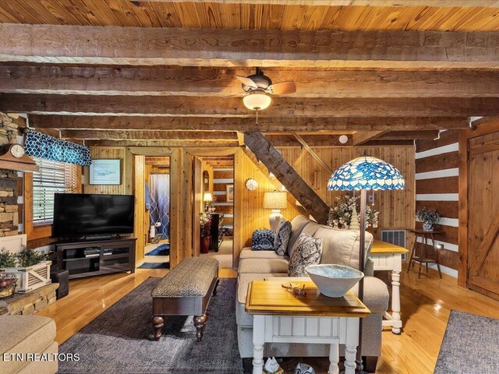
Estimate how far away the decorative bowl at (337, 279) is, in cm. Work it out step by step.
Opposite edges: (306, 274), (364, 274)
Real span ≈ 36.7 cm
Apparent span = 364 - 306 = 58 px
Focal length ≈ 280 px
Distance = focal length · real span / apparent span = 280 · 36.7 / 58 = 177.2 cm
